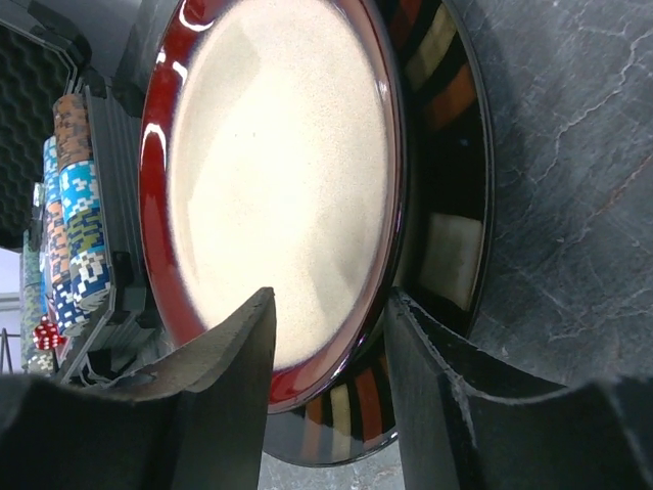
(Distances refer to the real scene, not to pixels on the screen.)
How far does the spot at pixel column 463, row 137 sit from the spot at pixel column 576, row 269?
2.0 in
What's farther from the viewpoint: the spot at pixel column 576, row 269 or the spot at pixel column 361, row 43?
the spot at pixel column 361, row 43
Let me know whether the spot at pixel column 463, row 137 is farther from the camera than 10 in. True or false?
false
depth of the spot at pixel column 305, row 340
7.2 in
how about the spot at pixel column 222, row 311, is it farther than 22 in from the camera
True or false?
false
